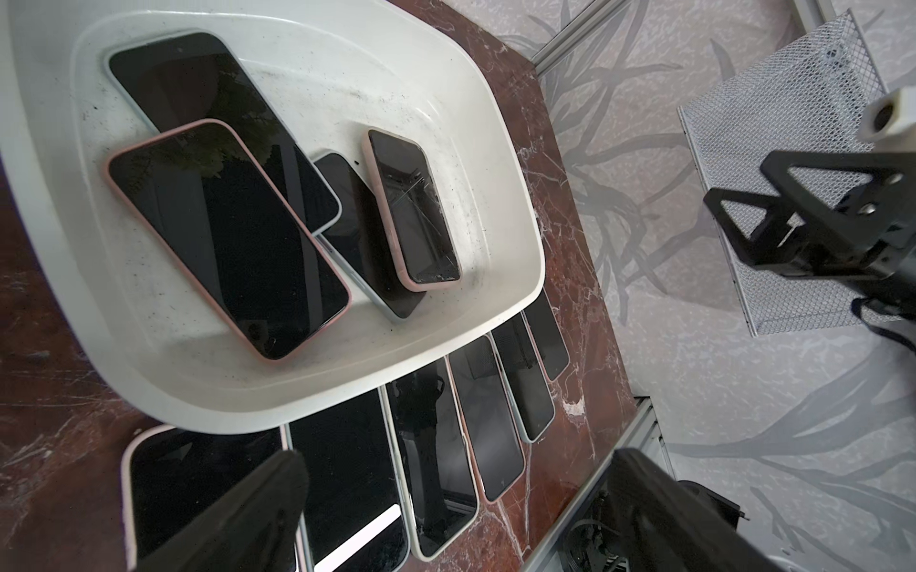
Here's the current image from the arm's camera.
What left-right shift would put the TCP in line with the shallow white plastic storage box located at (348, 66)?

Left by 0.105 metres.

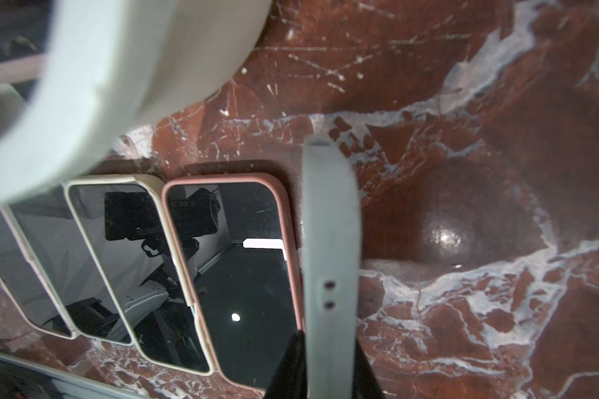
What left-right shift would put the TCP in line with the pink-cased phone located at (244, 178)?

Left by 0.040 metres.

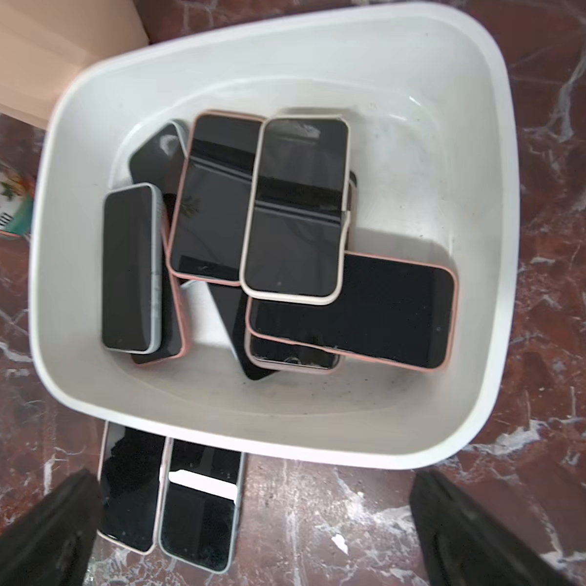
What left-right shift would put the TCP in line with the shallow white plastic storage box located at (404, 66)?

Right by 0.108 metres.

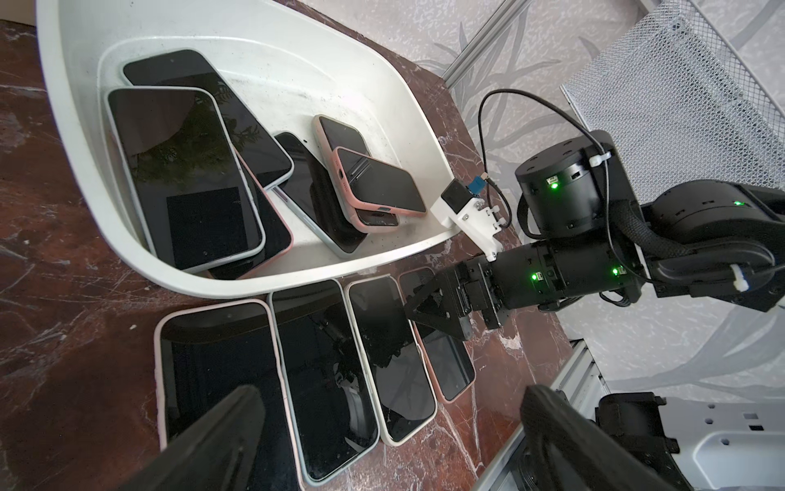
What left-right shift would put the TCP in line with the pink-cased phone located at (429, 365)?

Right by 0.045 metres.

